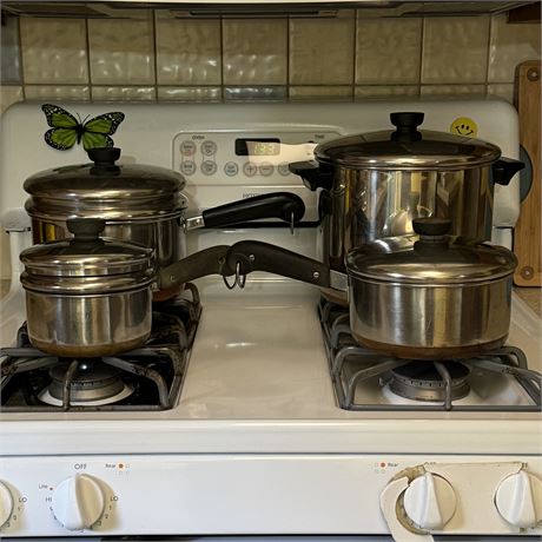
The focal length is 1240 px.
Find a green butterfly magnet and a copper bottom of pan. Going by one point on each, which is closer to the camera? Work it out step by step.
Green butterfly magnet: at (79, 129), depth ≈ 186.8 cm
Copper bottom of pan: at (430, 349), depth ≈ 146.1 cm
Compare the depths: 146.1 < 186.8
Answer: copper bottom of pan
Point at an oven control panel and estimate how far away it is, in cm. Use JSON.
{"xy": [244, 164], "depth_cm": 186.7}
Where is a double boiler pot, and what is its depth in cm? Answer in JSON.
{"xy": [137, 204], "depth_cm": 167.4}
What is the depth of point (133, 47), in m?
1.957
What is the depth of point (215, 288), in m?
1.910
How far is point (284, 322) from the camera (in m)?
1.775
